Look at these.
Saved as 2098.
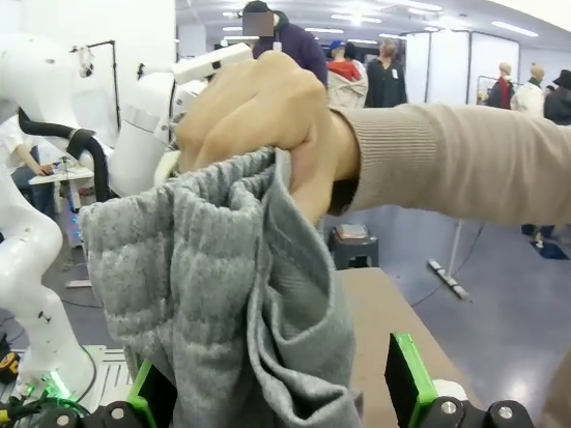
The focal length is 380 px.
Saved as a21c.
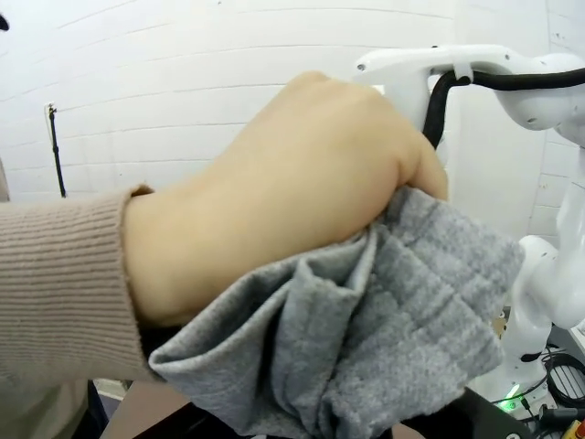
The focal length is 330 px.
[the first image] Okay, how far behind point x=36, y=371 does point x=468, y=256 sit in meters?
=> Point x=468, y=256 is farther by 2.08 meters.
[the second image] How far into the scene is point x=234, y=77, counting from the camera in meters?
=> It's 1.59 meters away.
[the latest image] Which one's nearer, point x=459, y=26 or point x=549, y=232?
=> Point x=459, y=26 sits closer.
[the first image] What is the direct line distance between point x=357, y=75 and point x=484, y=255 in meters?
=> I'd say 2.33 meters.
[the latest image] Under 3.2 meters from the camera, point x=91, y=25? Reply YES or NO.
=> YES.
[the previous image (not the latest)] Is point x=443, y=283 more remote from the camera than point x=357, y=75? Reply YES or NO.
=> NO.
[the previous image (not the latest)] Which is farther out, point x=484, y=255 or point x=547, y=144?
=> The more distant is point x=484, y=255.
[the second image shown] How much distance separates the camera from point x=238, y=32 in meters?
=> It's 1.50 meters away.
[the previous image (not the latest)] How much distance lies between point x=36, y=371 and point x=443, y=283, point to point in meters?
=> It's about 2.39 meters.
